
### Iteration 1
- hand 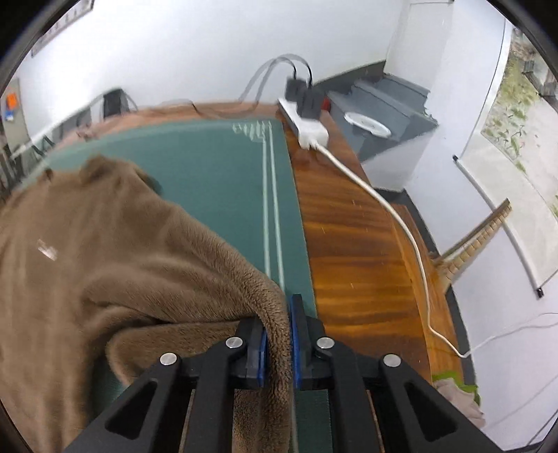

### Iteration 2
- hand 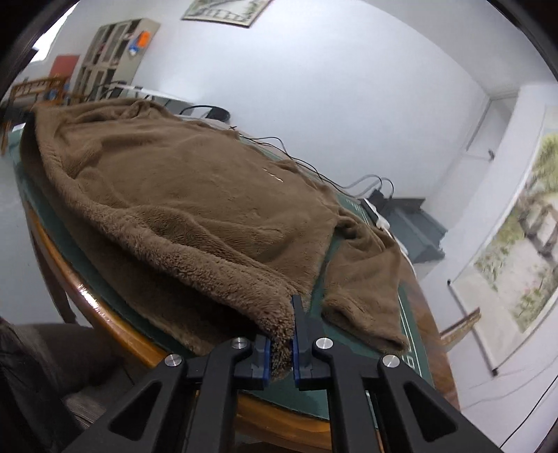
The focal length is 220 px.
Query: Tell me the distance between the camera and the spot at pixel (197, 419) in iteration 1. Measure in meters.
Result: 0.040
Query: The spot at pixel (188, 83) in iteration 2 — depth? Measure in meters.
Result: 1.897
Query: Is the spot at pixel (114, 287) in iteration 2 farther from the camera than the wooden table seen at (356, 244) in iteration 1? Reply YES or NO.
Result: NO.
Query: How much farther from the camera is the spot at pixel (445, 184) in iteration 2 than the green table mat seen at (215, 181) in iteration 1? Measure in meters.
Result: 1.506
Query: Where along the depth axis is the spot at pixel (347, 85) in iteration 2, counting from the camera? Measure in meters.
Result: 1.673
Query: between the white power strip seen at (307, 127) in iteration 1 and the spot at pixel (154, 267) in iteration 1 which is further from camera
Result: white power strip seen at (307, 127) in iteration 1
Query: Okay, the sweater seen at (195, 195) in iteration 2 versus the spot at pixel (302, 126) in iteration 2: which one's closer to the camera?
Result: sweater seen at (195, 195) in iteration 2
